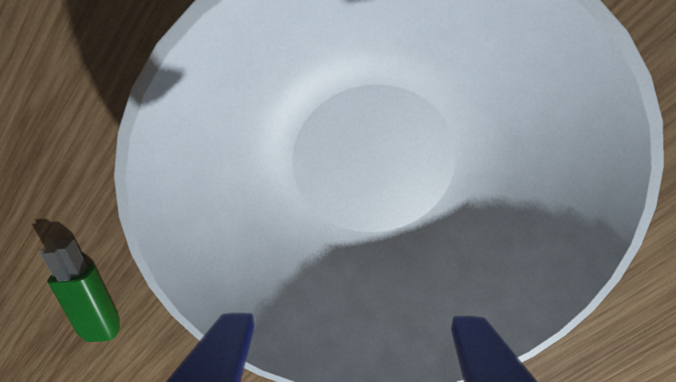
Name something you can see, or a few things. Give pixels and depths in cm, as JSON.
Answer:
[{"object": "plug", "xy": [80, 292], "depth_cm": 18.2}, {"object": "bowl", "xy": [388, 176], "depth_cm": 16.2}]

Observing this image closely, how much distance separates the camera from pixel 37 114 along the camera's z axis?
0.156 metres

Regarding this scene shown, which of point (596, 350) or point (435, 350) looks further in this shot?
point (596, 350)

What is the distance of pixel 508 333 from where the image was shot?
0.501 feet

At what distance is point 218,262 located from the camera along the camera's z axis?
15.4 centimetres

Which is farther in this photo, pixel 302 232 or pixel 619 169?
pixel 302 232

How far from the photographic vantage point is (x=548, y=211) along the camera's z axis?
0.147 m

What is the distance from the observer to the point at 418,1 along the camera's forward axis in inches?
4.57

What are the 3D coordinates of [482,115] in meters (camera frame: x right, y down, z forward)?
(0.050, -0.026, 0.148)

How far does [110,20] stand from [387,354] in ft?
0.505

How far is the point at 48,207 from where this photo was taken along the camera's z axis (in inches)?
6.89

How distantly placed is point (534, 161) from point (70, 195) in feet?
0.581

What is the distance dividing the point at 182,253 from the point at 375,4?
0.098m

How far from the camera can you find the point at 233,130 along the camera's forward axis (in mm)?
143

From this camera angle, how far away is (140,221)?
12.4 cm

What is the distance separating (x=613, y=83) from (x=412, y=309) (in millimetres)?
106

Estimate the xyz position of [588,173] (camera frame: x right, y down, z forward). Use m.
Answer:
(0.077, -0.006, 0.131)

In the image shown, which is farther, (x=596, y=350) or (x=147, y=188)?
(x=596, y=350)
